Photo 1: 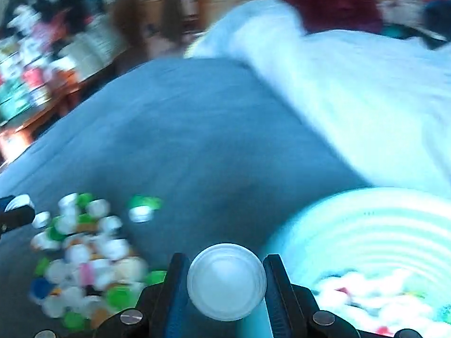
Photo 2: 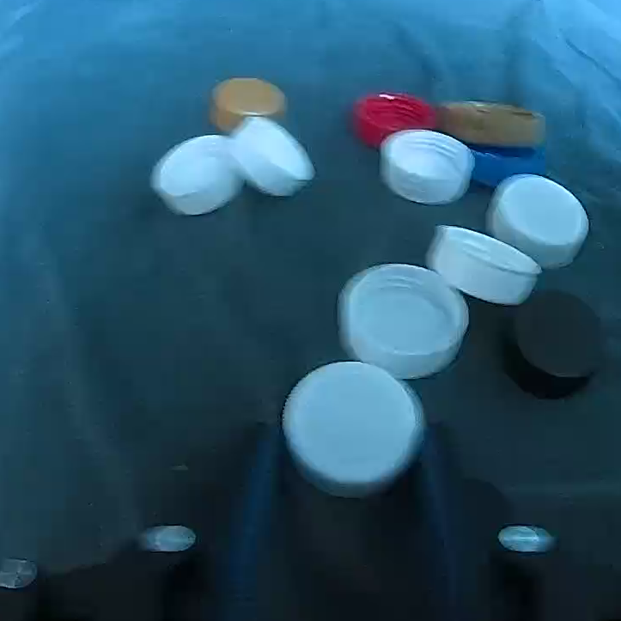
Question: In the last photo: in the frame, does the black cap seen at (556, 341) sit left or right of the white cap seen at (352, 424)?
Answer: right

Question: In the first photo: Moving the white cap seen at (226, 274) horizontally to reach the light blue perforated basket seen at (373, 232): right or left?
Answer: right

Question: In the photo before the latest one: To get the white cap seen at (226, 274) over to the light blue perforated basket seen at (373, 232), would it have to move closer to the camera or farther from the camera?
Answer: farther

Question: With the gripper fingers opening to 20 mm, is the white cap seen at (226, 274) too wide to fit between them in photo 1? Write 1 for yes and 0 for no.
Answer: 1

